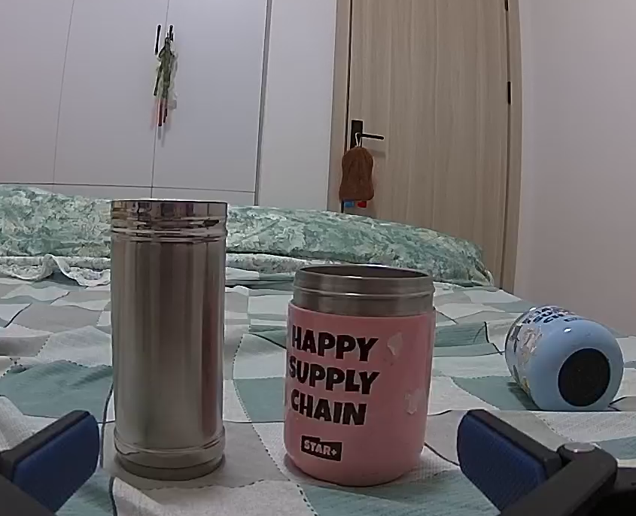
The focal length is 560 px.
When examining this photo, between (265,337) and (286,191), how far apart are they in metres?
1.80

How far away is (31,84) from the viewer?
6.990ft

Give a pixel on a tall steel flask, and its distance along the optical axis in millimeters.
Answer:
[166, 338], 278 millimeters

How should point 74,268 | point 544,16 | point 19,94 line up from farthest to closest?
point 544,16 > point 19,94 > point 74,268

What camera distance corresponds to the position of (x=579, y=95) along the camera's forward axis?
2.14 metres

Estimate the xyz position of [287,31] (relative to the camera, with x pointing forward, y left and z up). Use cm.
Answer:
(232.8, 12.5, 99.0)

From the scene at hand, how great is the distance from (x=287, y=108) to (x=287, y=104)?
1.7cm

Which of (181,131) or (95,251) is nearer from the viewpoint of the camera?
(95,251)

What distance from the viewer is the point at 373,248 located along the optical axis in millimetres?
1213

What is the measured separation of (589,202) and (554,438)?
2.03 metres

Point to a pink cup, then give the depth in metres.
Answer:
(360,375), 0.277 metres

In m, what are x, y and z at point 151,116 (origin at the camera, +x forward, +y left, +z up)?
(2.243, 0.691, 0.599)

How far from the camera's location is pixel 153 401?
27.9 centimetres

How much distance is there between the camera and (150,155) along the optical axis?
225.3 centimetres

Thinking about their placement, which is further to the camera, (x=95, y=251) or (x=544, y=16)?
(x=544, y=16)

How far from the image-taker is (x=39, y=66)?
213.3 centimetres

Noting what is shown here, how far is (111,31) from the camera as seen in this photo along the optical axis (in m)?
2.18

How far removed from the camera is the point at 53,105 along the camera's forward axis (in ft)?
7.08

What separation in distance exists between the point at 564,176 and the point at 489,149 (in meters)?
0.41
